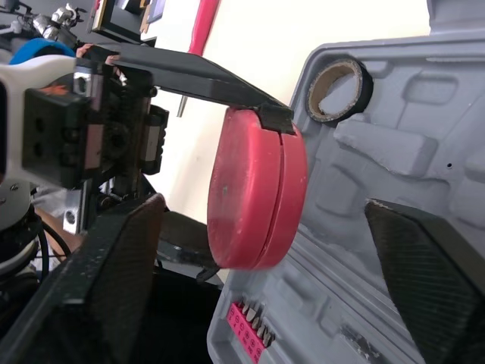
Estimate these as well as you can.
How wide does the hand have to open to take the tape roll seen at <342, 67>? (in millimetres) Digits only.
43

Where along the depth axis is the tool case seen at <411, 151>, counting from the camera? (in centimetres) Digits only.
13.7

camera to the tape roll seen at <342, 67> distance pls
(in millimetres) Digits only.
183

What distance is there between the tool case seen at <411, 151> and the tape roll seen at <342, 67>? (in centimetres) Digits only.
7.5

